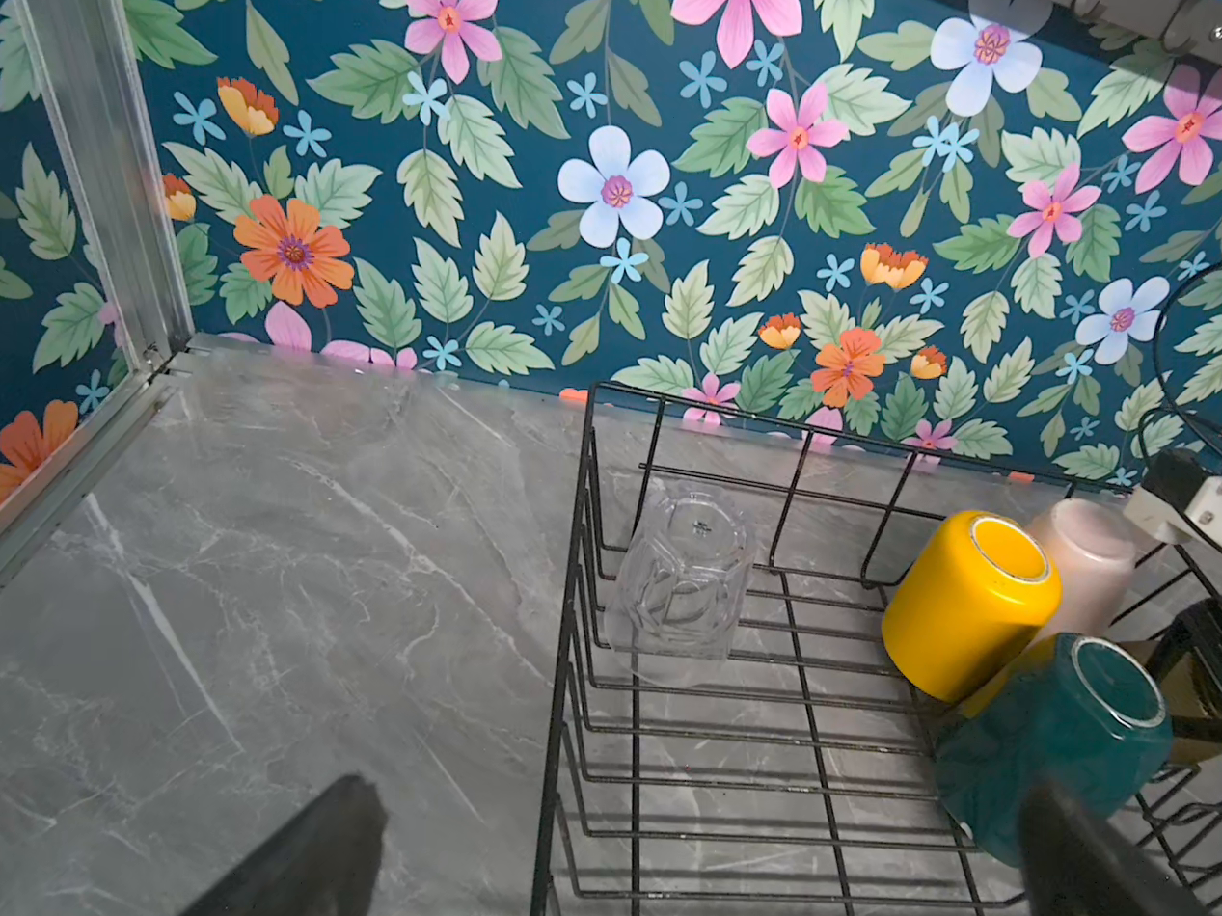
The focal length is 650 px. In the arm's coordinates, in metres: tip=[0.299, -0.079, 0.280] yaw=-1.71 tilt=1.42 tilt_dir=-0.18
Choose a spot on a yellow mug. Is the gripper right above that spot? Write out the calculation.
Yellow mug: at (973, 603)
Going straight down, the gripper lands: below the picture
Error right in the picture ≈ 0.214 m
Error up in the picture ≈ 0.215 m
Picture right, in the arm's axes = (cos(yaw), sin(yaw)) = (cos(-1.71), sin(-1.71)) = (-0.139, -0.990)
Picture up, in the arm's axes = (-sin(yaw), cos(yaw)) = (0.990, -0.139)
Move = error right · picture right + error up · picture up = 0.214 · (-0.139, -0.990) + 0.215 · (0.990, -0.139) = (0.183, -0.242) m
Goal = tip + move = (0.299, -0.079) + (0.183, -0.242) = (0.482, -0.321) m
Length of the move = √(0.183² + (-0.242)²) = 0.303 m
Lined up (within 0.02 m)? 0.303 ≥ 0.02, so no
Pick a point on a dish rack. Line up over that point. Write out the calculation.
Dish rack: at (754, 856)
Going straight down, the gripper lands: below the picture
Error right in the picture ≈ 0.106 m
Error up in the picture ≈ 0.117 m
Picture right, in the arm's axes = (cos(yaw), sin(yaw)) = (cos(-1.71), sin(-1.71)) = (-0.139, -0.990)
Picture up, in the arm's axes = (-sin(yaw), cos(yaw)) = (0.990, -0.139)
Move = error right · picture right + error up · picture up = 0.106 · (-0.139, -0.990) + 0.117 · (0.990, -0.139) = (0.101, -0.121) m
Goal = tip + move = (0.299, -0.079) + (0.101, -0.121) = (0.400, -0.200) m
Length of the move = √(0.101² + (-0.121)²) = 0.158 m
Lined up to begin with (within 0.02 m)? 0.158 ≥ 0.02, so no
